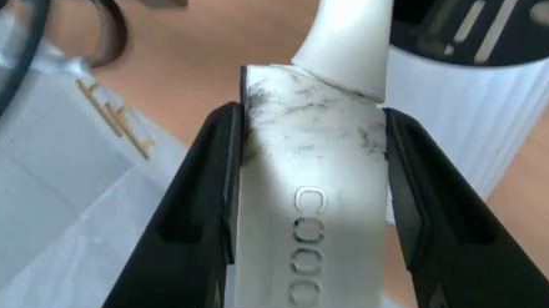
Does the spot at (258, 44) appear closer to the camera than the spot at (348, 67) in this picture? Write 1 for yes and 0 for no.
0

In the actual world, the spot at (252, 28) is how far from the spot at (258, 44)? Reply in plain English.
Measured in 3D, the distance from the spot at (252, 28) to the spot at (258, 44) is 1.5 in.

The spot at (211, 97) nearer to the lens than the spot at (81, 253)? Write 1 for yes and 0 for no.
1

